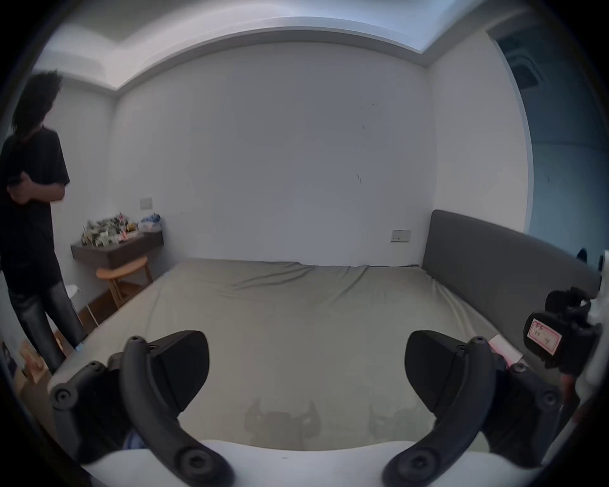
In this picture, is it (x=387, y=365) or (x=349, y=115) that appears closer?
(x=387, y=365)

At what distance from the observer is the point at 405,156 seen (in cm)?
111.8

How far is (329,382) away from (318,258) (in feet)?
3.212

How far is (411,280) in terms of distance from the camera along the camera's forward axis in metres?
1.138

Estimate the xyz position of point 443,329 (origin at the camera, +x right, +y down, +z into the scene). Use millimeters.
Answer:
(681, 422, 646)

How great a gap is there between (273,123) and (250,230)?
79.9cm

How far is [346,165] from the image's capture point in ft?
3.811

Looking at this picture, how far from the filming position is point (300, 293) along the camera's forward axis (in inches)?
36.86

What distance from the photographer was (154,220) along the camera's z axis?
1.165 meters

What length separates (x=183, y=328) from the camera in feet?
1.884

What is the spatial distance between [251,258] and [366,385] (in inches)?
44.02

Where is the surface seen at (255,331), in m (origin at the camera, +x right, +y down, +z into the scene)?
(-0.195, 0.349, 0.645)

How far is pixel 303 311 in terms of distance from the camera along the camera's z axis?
79.6cm

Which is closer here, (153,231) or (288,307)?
(288,307)

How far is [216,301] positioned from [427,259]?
1.526m

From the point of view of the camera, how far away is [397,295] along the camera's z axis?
955mm

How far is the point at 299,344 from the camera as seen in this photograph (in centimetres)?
60.6

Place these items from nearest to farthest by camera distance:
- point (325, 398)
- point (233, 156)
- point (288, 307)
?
point (325, 398)
point (288, 307)
point (233, 156)

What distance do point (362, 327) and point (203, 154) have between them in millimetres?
1508

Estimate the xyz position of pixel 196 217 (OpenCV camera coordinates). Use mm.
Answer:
(-866, -211, 1278)

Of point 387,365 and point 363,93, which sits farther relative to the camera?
point 363,93

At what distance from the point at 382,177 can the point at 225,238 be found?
126.7cm

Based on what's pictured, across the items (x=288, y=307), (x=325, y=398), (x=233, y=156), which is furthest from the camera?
(x=233, y=156)
